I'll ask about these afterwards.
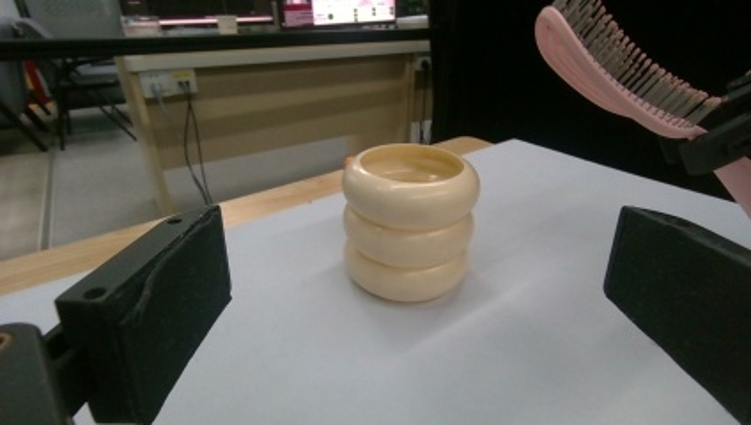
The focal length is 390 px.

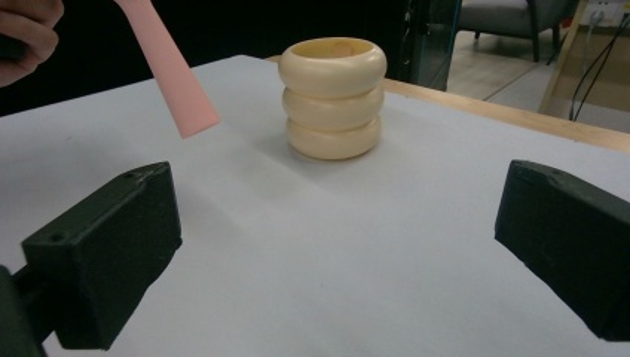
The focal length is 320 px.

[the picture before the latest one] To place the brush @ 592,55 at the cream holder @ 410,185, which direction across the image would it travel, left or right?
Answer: left
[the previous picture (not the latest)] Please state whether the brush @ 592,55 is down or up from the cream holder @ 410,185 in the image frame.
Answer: up
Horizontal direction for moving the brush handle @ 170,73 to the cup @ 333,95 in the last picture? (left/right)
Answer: right
